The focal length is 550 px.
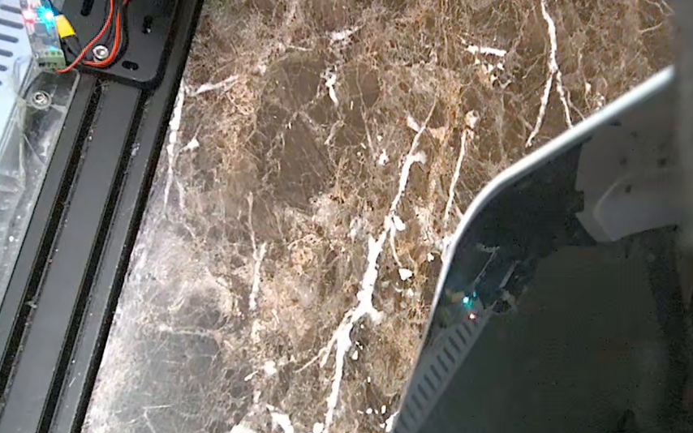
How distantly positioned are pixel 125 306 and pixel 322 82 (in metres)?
0.218

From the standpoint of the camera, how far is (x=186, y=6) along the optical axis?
468 mm

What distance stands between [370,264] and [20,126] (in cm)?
24.8

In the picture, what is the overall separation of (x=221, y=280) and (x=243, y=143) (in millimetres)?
101

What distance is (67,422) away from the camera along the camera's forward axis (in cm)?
35.6

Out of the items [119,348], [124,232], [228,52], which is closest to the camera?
[119,348]

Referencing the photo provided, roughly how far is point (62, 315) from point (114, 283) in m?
0.034

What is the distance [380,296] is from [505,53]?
0.255 metres

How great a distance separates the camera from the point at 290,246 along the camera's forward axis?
41.5 centimetres

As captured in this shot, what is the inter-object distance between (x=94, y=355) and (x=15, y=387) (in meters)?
0.044

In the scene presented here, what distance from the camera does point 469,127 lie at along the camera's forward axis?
475 millimetres

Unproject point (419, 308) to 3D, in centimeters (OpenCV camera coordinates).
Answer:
(5.8, 6.8, 41.3)

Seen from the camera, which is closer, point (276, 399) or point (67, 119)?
point (276, 399)

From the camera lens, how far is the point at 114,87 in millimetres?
434

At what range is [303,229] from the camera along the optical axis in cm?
42.0

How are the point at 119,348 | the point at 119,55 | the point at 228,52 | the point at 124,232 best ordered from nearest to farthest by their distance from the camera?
the point at 119,348 → the point at 124,232 → the point at 119,55 → the point at 228,52

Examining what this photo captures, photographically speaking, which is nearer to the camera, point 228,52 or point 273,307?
point 273,307

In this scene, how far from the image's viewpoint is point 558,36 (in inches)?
20.78

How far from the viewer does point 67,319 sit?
0.376 meters

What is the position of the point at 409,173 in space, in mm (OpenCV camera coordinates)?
(55, -31, 451)

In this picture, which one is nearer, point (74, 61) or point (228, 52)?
point (74, 61)

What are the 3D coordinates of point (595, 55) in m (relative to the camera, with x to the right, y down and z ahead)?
(0.251, -0.150, 0.530)

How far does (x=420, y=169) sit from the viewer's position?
0.454 metres
